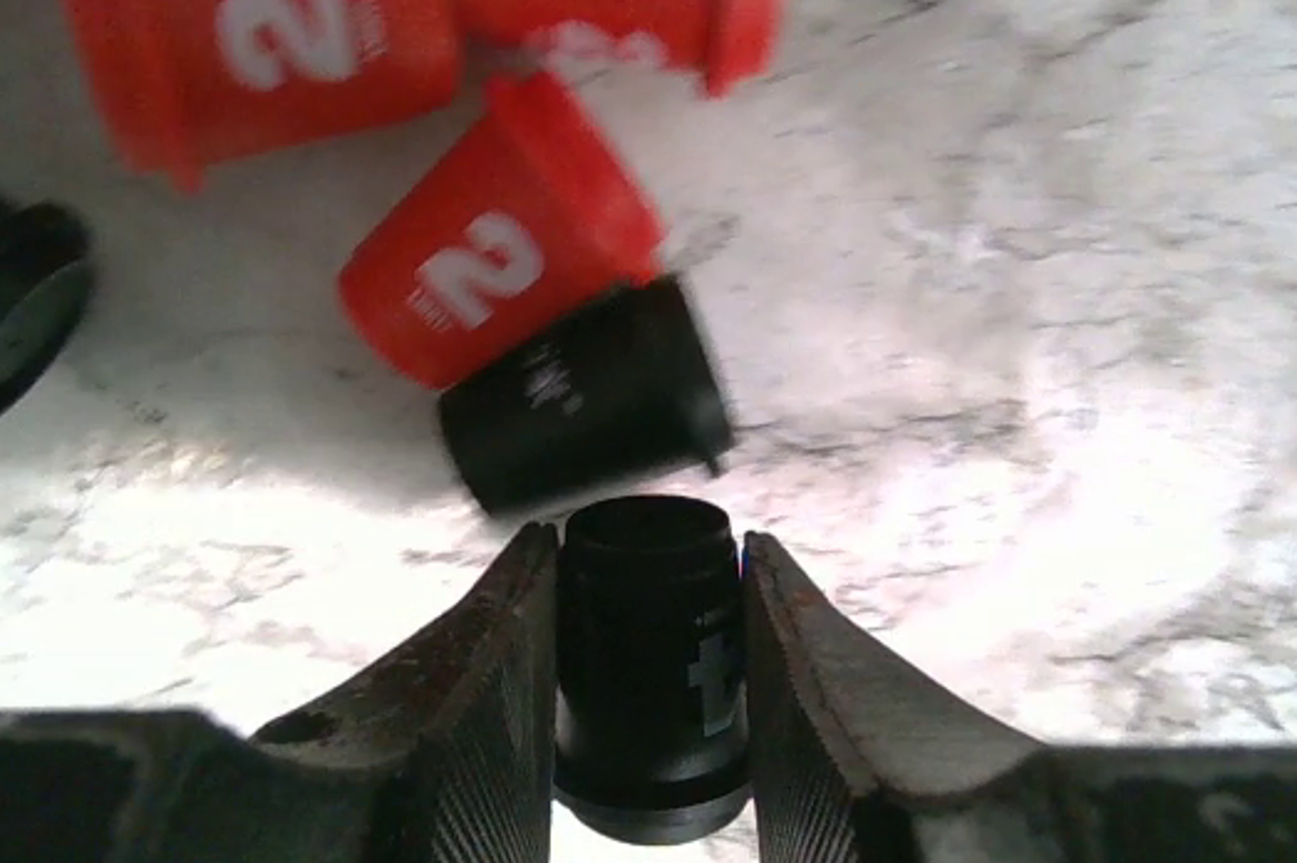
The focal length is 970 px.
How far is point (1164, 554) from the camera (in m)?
0.224
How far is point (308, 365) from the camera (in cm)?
15.9
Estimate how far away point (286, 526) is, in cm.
16.8
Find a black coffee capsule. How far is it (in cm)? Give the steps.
Pixel: (650, 732)
Edge pixels: (652, 497), (652, 844)
Size in pixels = 844 - 497 = 347 px
True size ≈ 5.0 cm
Depth = focal length × true size / size in pixels = 970 × 5.0 / 347 = 14.0 cm
